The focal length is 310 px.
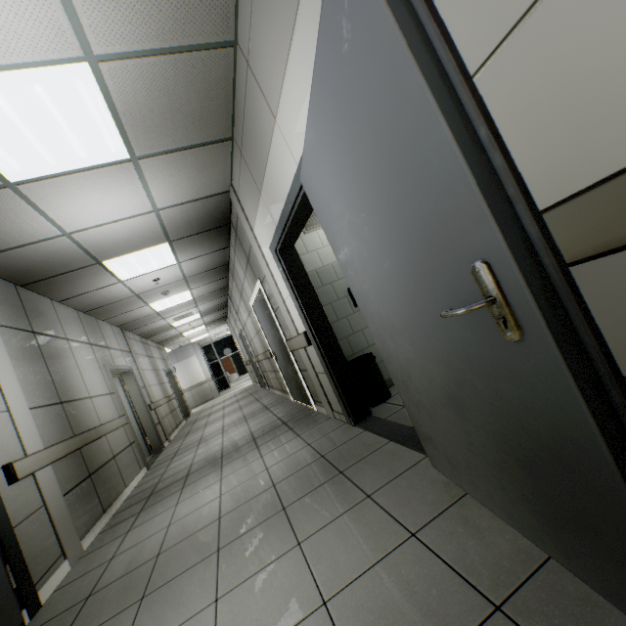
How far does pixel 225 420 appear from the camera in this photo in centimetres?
782

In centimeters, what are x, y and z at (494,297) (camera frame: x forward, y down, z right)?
(81, -4, 47)

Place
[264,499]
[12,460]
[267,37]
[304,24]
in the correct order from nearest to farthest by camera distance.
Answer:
[304,24] → [267,37] → [264,499] → [12,460]

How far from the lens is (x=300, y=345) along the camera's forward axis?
395 cm

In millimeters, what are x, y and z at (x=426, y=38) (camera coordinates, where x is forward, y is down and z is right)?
(761, -667, 277)

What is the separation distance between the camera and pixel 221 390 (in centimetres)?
2047

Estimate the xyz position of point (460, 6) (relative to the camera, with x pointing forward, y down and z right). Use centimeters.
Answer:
(92, -90, 43)

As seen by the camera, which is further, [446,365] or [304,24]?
[304,24]

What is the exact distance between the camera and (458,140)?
2.43ft

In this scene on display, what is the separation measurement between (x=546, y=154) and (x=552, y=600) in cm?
137

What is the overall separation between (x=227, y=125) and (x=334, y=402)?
10.5 ft

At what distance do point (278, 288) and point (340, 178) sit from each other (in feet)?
8.66

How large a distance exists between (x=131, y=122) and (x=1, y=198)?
1365mm

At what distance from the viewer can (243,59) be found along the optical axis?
2.37 m

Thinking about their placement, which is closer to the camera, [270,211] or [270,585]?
[270,585]

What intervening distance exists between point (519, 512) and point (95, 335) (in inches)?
286

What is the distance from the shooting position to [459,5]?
92 centimetres

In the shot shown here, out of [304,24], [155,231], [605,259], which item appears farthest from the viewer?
[155,231]

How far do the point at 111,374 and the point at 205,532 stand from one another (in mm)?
4810

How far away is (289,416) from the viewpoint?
516 centimetres

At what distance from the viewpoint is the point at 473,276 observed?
851 millimetres

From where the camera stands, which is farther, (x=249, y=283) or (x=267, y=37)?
(x=249, y=283)

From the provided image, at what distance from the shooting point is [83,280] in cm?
485
